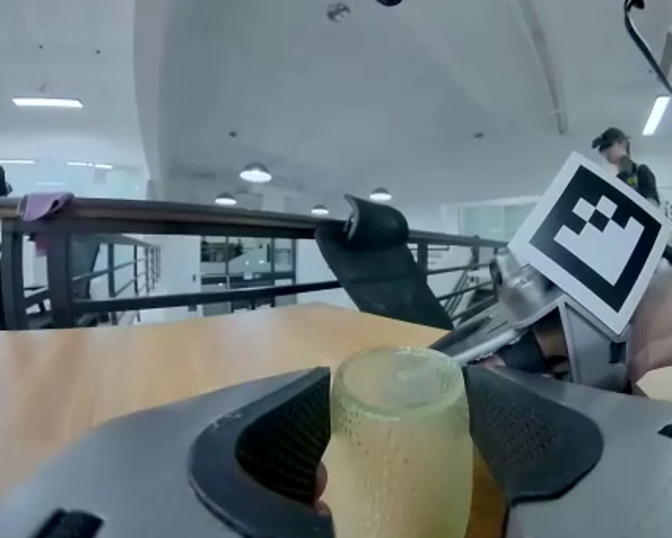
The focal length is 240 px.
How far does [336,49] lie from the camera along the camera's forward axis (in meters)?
2.288

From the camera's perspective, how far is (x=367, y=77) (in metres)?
2.757

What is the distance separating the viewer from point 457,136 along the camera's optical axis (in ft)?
13.053

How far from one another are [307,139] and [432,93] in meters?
2.468

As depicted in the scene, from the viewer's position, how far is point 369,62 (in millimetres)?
2464

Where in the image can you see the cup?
(402, 458)

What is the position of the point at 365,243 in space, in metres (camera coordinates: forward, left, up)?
(0.798, -0.100, 0.088)

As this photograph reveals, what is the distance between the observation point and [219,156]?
4694 mm

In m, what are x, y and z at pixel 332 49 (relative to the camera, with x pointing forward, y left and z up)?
(2.286, 0.183, 2.680)

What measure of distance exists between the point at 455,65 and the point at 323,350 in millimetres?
3811

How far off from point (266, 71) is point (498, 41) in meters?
3.037

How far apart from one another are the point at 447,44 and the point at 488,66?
29.70 inches

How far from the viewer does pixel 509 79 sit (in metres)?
2.253

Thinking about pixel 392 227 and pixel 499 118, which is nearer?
pixel 392 227

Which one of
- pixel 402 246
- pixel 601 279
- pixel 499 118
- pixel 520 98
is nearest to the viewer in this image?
pixel 601 279

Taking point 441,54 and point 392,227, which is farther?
point 441,54

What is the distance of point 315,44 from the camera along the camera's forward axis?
2.218m

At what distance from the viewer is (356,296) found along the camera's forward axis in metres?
0.630
